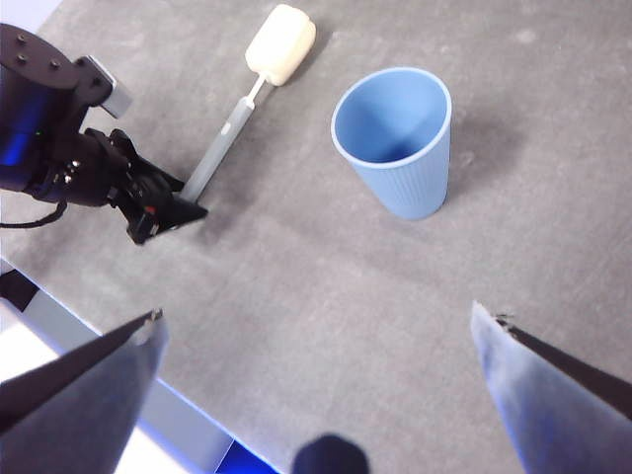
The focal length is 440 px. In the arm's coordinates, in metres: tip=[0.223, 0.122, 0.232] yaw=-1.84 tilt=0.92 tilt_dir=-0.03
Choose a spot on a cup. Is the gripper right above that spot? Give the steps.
Cup: pixel (391, 118)
Going straight down, the gripper lands at: (413, 418)
Error right in the picture ≈ 0.012 m (measured parallel to the ground, though from here the point appears left of the landing spot)
Error up in the picture ≈ 0.204 m
Picture right, in the arm's axes = (cos(yaw), sin(yaw)) = (cos(-1.84), sin(-1.84)) = (-0.266, -0.964)
Picture up, in the arm's axes = (-sin(yaw), cos(yaw)) = (0.964, -0.266)
Move = error right * picture right + error up * picture up = 0.012 * (-0.266, -0.964) + 0.204 * (0.964, -0.266) = (0.193, -0.066) m
New position = tip + move = (0.223, 0.122) + (0.193, -0.066) = (0.416, 0.056) m
Distance to move = sqrt(0.193^2 + (-0.066)^2) = 0.204 m
Lined up (within 0.02 m)? 0.204 >= 0.02, so no
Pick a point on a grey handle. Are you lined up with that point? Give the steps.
Grey handle: pixel (244, 108)
Going straight down, the gripper lands at: (413, 418)
Error right in the picture ≈ -0.148 m
Error up in the picture ≈ 0.313 m
Picture right, in the arm's axes = (cos(yaw), sin(yaw)) = (cos(-1.84), sin(-1.84)) = (-0.266, -0.964)
Picture up, in the arm's axes = (-sin(yaw), cos(yaw)) = (0.964, -0.266)
Move = error right * picture right + error up * picture up = -0.148 * (-0.266, -0.964) + 0.313 * (0.964, -0.266) = (0.341, 0.059) m
New position = tip + move = (0.223, 0.122) + (0.341, 0.059) = (0.564, 0.181) m
Distance to move = sqrt(0.341^2 + 0.059^2) = 0.346 m
Lined up (within 0.02 m)? 0.346 >= 0.02, so no
